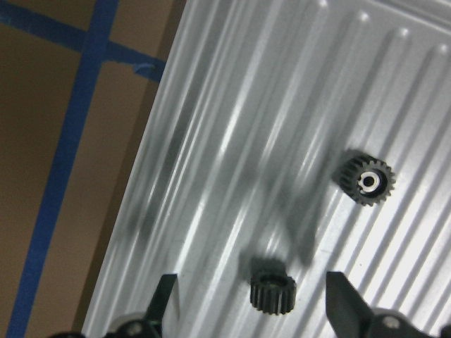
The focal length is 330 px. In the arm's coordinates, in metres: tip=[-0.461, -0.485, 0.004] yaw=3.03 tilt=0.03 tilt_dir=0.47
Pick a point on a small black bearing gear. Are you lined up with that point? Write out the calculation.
Small black bearing gear: pixel (367, 179)
Going straight down, the gripper lands at: (251, 286)
Gap right in the picture ≈ 0.053 m
Gap up in the picture ≈ 0.052 m
Picture right, in the arm's axes = (cos(yaw), sin(yaw)) = (cos(3.03), sin(3.03)) = (-0.994, 0.111)
Picture up, in the arm's axes = (-sin(yaw), cos(yaw)) = (-0.111, -0.994)
Move = gap right · picture right + gap up · picture up = 0.053 · (-0.994, 0.111) + 0.052 · (-0.111, -0.994) = (-0.058, -0.046) m
Goal = tip + move = (-0.461, -0.485) + (-0.058, -0.046) = (-0.519, -0.531) m
Distance to move = √((-0.058)² + (-0.046)²) = 0.074 m
Lined up (within 0.02 m)? 0.074 ≥ 0.02, so no
